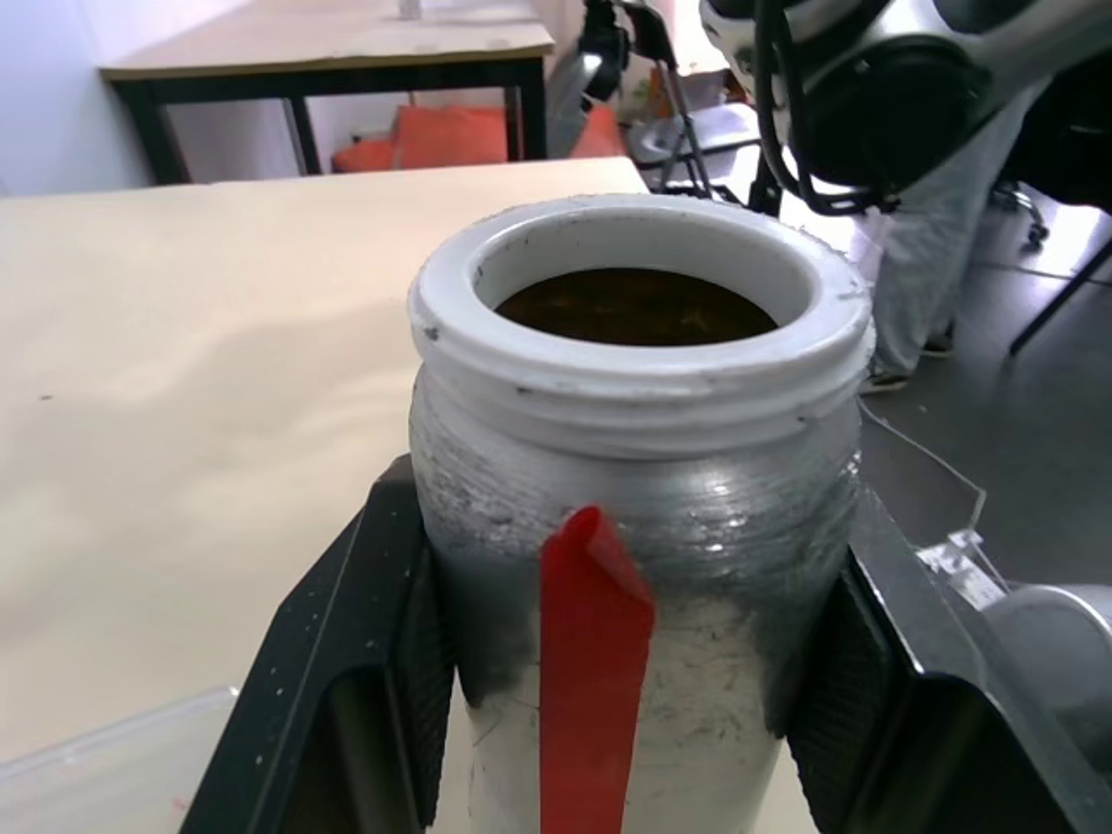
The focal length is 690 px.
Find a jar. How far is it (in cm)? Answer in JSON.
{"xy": [716, 450], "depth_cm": 5.5}
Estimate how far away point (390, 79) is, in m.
0.948
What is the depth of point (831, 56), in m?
0.246
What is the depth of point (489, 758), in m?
0.081
